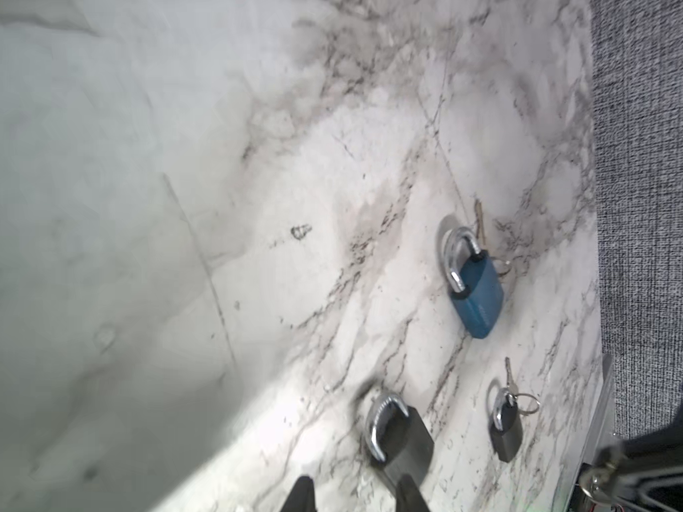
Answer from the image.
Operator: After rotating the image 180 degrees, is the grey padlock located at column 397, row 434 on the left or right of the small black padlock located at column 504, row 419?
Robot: Right
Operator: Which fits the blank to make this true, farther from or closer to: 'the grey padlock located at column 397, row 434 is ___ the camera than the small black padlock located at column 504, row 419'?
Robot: Closer to
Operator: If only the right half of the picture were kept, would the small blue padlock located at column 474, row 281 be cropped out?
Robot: No
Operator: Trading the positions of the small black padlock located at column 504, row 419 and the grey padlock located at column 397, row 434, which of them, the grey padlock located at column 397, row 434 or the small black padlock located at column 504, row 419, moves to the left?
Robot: The small black padlock
